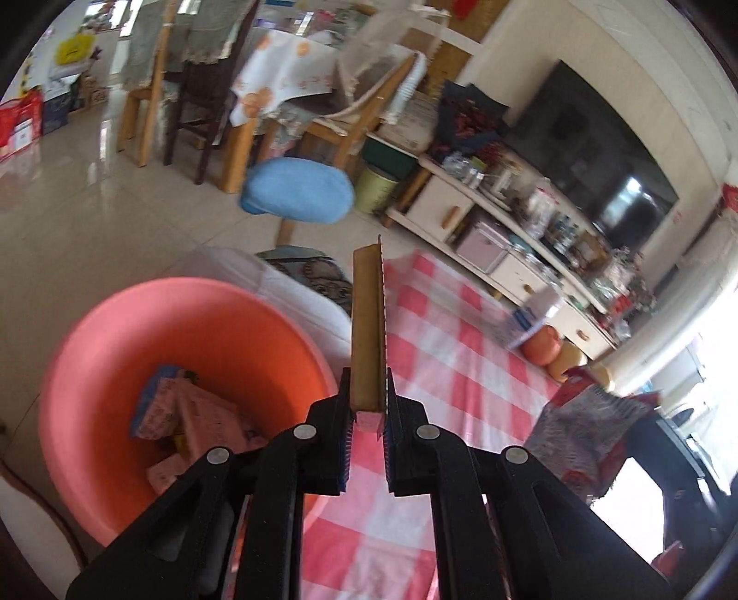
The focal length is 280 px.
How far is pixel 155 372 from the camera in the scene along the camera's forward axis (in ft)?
0.731

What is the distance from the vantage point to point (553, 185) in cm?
132.7

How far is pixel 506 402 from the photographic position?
0.359 metres

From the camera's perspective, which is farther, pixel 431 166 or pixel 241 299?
pixel 431 166

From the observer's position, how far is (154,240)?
30.93 inches

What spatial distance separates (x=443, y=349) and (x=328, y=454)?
321 millimetres

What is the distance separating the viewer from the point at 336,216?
645 mm

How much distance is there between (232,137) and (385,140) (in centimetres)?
78.7

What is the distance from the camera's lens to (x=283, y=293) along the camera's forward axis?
292 millimetres

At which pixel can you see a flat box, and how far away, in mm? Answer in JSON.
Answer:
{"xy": [367, 331], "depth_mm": 94}

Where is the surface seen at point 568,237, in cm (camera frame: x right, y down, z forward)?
(121.6, -41.6, 138.9)

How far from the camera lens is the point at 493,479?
0.064 metres

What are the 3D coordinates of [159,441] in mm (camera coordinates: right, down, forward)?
(-239, 154, 227)

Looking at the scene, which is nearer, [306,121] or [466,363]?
[466,363]

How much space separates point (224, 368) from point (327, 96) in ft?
4.208

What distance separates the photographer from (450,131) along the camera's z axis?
118.5cm

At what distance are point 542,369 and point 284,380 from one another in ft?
1.563
